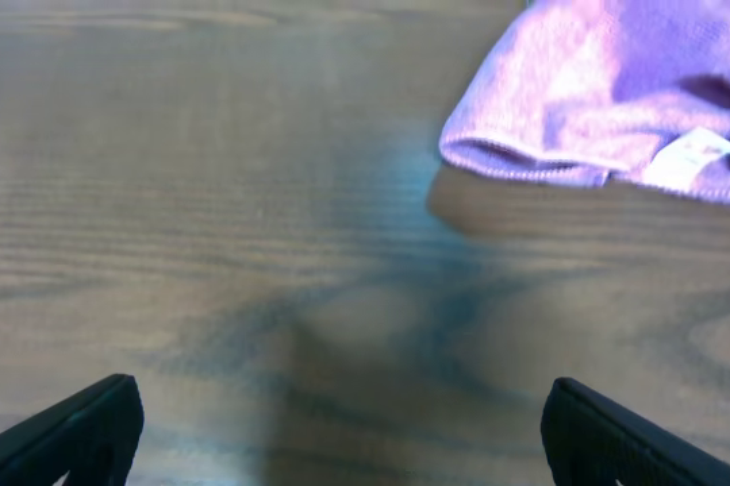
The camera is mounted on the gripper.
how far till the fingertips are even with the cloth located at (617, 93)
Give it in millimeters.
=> 174 millimeters
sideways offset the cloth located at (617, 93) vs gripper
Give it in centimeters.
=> 15.0 centimeters right
